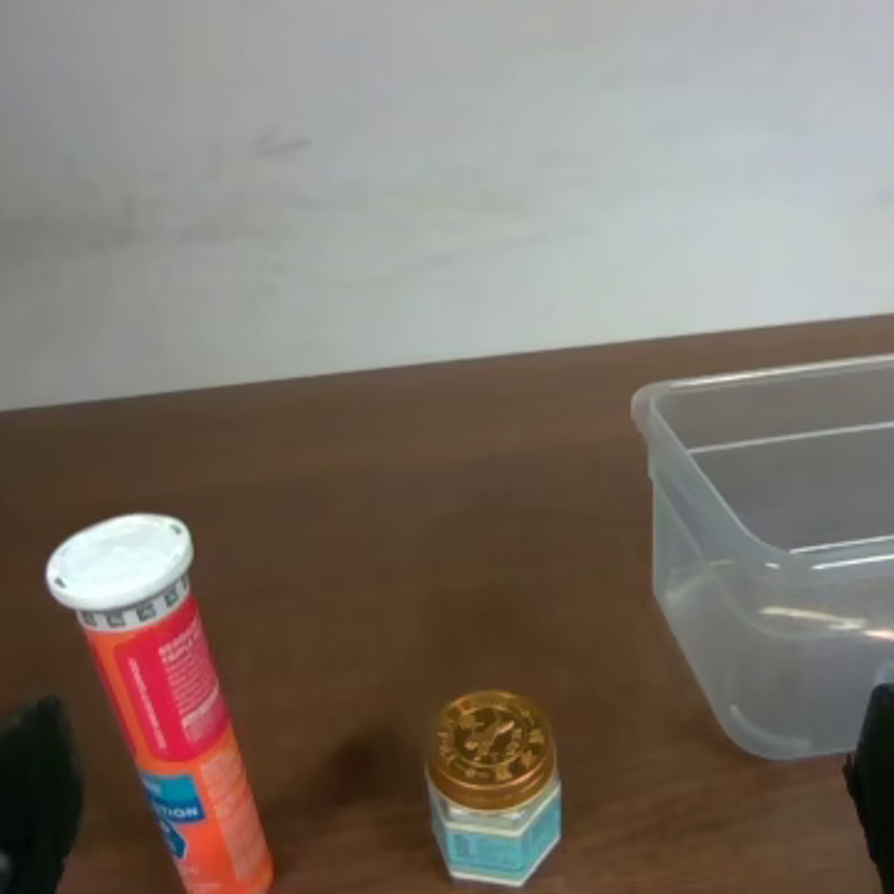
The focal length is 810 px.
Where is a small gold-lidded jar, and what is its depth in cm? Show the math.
Pixel: (490, 746)
Endpoints: (430, 788), (559, 788)
Size in pixels = 559 − 430 = 129 px
Physical size ≈ 3.9 cm
Depth = focal length × physical size ÷ size in pixels = 810 × 3.9 ÷ 129 = 24.5 cm
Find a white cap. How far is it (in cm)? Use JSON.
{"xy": [120, 559], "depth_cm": 19.7}
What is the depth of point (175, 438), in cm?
54.7
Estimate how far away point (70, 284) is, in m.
0.570
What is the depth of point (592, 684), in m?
0.332
